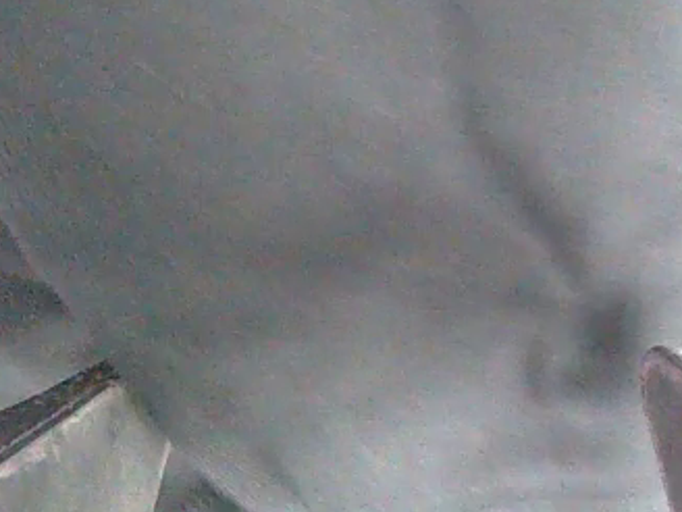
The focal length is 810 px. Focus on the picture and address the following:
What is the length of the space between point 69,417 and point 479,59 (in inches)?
3.05

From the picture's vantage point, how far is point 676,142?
5.37 inches

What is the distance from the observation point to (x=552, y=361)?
15.8 cm

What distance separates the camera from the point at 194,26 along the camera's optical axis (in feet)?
0.377

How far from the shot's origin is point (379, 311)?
0.147 meters

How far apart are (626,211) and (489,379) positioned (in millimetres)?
43

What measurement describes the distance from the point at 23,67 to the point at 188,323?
0.049 m

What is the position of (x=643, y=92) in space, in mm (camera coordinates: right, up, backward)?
(50, 27, -130)

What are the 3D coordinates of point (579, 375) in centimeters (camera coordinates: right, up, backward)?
(4.8, -2.4, -16.0)

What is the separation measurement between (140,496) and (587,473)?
9.3 centimetres

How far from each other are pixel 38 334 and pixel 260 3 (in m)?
0.077

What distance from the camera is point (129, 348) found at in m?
0.142

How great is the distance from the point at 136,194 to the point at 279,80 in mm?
29

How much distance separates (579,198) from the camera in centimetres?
13.8

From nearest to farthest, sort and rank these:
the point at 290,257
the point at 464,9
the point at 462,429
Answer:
the point at 464,9 → the point at 290,257 → the point at 462,429

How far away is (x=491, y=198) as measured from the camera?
0.449ft

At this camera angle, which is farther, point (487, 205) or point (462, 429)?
point (462, 429)

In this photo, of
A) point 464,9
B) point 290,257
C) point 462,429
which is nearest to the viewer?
point 464,9

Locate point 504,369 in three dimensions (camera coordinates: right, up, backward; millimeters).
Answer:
(32, -22, -158)

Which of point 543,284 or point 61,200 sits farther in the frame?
point 543,284

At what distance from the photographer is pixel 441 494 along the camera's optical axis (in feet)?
0.564

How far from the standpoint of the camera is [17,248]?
0.459 ft
